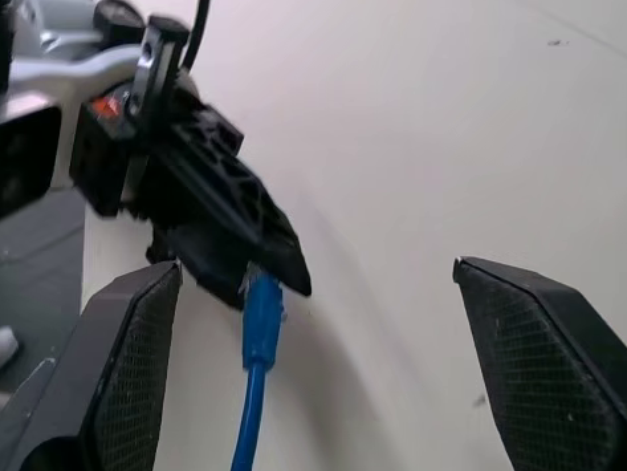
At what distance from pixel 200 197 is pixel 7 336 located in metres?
1.237

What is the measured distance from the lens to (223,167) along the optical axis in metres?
0.176

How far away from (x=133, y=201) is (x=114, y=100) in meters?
0.038

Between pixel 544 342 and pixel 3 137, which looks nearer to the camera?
pixel 544 342

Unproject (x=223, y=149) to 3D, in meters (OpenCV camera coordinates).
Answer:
(-0.032, -0.031, 0.186)

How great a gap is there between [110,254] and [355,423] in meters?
0.171

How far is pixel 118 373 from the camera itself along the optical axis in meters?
0.064

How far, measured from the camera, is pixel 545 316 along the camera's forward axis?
7.6 cm

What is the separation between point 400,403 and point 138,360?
0.160 metres

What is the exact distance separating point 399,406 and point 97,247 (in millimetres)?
194

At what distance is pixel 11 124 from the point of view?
0.152 meters

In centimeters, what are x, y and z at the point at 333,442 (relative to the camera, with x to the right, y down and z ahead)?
(0.7, 8.0, 20.4)

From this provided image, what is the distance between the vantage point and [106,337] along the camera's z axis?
6.8 centimetres

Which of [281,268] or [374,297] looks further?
[374,297]

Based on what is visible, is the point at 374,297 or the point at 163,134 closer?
the point at 163,134

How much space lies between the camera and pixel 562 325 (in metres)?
0.074

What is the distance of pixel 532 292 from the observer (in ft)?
0.265

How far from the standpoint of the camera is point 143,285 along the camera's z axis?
84 mm

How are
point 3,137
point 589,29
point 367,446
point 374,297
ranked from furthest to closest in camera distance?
point 589,29, point 374,297, point 367,446, point 3,137

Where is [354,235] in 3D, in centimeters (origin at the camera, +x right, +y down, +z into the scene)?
(2.1, 0.0, 28.0)

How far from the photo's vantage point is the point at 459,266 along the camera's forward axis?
0.106 meters

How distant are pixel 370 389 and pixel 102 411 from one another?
17.1cm

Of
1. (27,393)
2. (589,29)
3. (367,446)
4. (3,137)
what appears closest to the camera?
(27,393)
